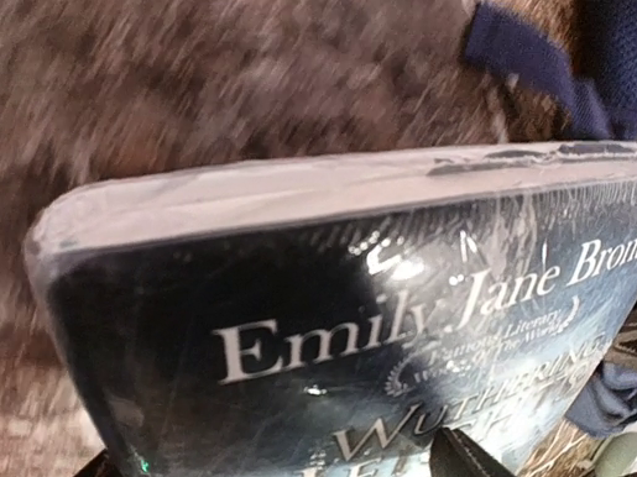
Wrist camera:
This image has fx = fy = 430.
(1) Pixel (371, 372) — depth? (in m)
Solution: 0.069 m
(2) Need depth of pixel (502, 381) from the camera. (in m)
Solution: 0.091 m
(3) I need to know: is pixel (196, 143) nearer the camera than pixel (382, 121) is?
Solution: yep
